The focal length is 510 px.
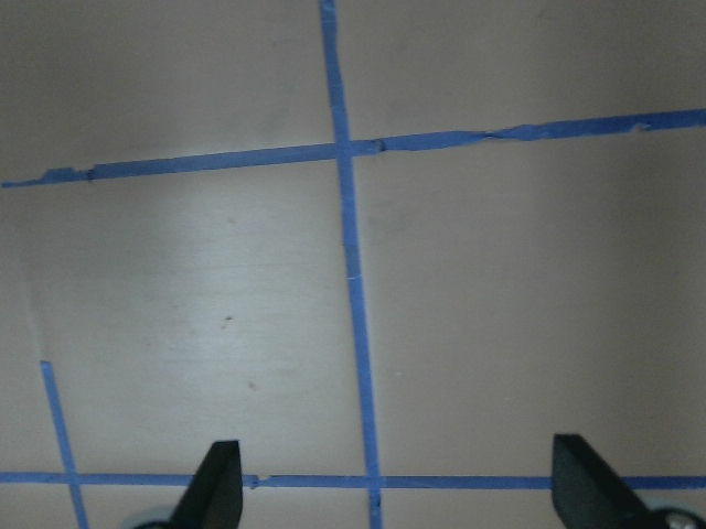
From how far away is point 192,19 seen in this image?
12.74 inches

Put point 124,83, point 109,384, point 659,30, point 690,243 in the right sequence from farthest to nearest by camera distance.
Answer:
point 109,384, point 124,83, point 690,243, point 659,30

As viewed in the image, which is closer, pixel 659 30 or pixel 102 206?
pixel 659 30

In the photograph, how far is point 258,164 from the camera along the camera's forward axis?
0.339 metres

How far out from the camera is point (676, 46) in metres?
0.292

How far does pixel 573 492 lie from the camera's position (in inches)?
5.16

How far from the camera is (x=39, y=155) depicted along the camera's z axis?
35.8 centimetres

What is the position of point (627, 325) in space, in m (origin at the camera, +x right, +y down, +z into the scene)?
(0.176, 0.039, 0.331)

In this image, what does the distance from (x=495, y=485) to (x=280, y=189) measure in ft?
0.851

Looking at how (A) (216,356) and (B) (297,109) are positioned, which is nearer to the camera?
(B) (297,109)

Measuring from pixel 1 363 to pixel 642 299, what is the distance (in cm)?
47.0

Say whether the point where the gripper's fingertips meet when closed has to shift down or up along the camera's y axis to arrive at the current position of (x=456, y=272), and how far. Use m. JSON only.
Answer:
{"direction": "up", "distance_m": 0.052}

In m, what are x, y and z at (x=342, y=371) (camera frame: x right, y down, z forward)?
(-0.009, 0.076, 0.365)

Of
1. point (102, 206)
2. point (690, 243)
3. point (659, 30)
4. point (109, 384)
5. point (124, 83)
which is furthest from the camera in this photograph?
point (109, 384)

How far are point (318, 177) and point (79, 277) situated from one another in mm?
193

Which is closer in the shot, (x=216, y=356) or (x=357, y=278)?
(x=357, y=278)

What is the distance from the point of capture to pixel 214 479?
0.401 ft

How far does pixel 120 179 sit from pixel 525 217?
272 mm

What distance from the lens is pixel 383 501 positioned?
0.384m

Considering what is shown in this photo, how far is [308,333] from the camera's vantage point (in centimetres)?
36.1

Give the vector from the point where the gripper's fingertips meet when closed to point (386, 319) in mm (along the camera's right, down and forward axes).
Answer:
(10, -20, 191)

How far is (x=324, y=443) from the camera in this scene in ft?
1.244

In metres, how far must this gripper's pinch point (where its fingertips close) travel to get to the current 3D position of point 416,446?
0.225

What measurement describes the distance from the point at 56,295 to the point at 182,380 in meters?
0.113

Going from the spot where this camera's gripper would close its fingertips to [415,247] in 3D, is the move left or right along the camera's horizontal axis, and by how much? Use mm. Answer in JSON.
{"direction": "right", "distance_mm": 28}

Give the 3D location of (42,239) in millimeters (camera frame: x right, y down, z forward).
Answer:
(-227, -18, 372)

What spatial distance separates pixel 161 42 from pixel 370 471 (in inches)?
12.97
